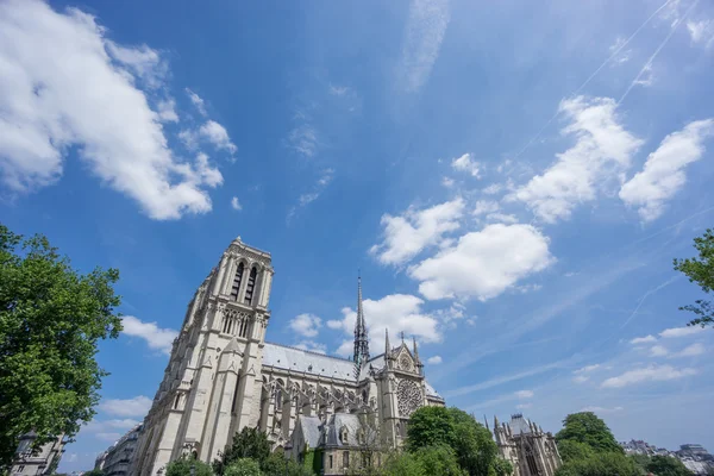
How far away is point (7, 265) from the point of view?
59.6ft

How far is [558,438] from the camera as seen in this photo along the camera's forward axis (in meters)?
58.1

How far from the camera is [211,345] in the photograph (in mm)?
36812

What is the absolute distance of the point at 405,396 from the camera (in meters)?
46.4

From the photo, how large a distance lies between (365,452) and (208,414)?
17.4m

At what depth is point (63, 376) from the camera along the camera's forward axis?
17.8m

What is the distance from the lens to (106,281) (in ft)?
72.2

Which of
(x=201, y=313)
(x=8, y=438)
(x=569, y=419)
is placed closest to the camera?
(x=8, y=438)

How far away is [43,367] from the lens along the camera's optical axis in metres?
17.4

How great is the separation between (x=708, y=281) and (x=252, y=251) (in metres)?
43.7

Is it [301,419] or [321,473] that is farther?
[301,419]

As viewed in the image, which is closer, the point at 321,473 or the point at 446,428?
the point at 321,473

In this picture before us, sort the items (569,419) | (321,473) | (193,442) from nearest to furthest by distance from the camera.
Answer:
(321,473)
(193,442)
(569,419)

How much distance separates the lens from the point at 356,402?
45.4m

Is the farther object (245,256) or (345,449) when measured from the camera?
(245,256)

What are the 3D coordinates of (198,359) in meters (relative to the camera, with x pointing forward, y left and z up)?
(36.25, 17.10, -13.13)

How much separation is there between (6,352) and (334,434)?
71.3 ft

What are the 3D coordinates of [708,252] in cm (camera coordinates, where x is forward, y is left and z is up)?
(1369, -1429, -60)

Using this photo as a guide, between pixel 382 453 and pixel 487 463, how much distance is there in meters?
14.0

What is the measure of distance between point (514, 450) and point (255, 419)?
40002mm

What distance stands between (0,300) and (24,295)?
0.88m

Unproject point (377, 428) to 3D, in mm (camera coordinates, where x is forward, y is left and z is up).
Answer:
(28000, -1731, -15880)

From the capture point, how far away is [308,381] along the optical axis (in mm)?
46844
